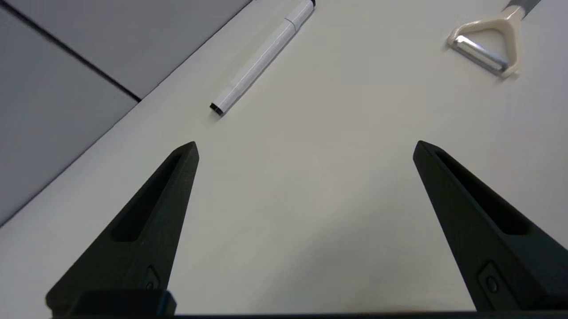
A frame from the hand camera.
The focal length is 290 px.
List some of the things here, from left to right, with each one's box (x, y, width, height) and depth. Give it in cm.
- white marker pen: [210, 0, 105, 115]; 27.9 cm
- white vegetable peeler: [447, 0, 93, 78]; 26.4 cm

